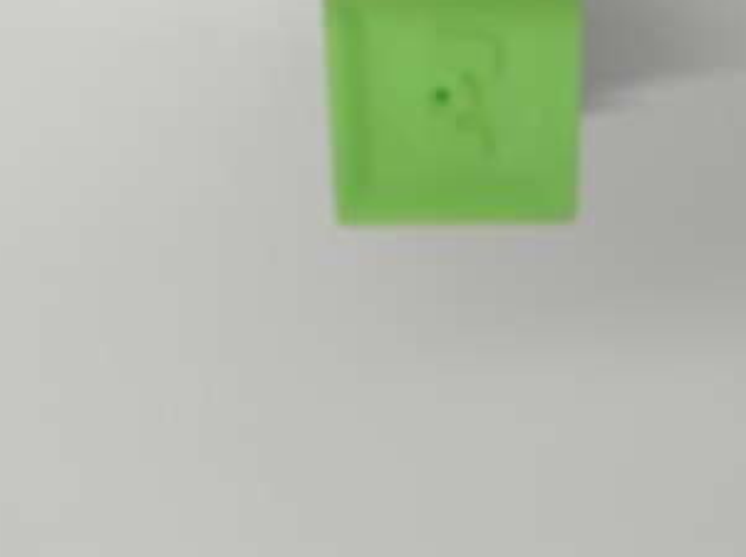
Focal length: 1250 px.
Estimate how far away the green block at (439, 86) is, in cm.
26.7
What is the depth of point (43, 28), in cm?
37.0
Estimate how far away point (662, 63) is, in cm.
37.1
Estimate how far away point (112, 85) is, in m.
0.38
